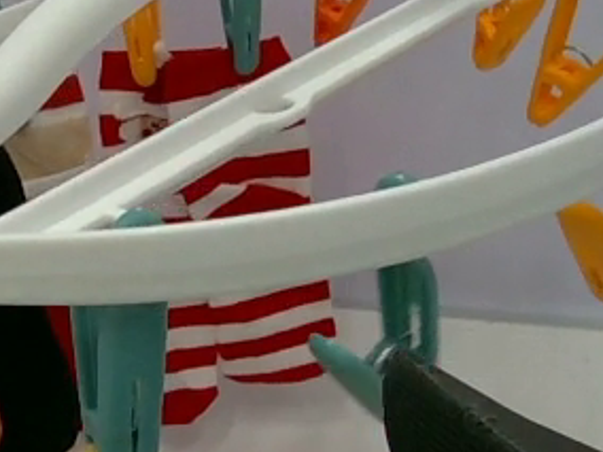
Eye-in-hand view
How far away does point (204, 202) sit from the point where this was shot?
A. 49 cm
B. 29 cm
C. 82 cm
D. 17 cm
-> A
the depth at point (474, 353)?
A. 15 cm
B. 32 cm
C. 68 cm
-> C
Give the depth of point (251, 406) relative to the camera.
A. 62 cm
B. 112 cm
-> A
I'm trying to tell which is farther from the camera, point (274, 414) or point (519, 160).
A. point (519, 160)
B. point (274, 414)
-> B
Checking: how far is point (260, 446) from my camera right now?
A. 36 cm
B. 59 cm
-> B
Guess how far point (302, 408) is from the lens.
A. 41 cm
B. 62 cm
C. 26 cm
-> B
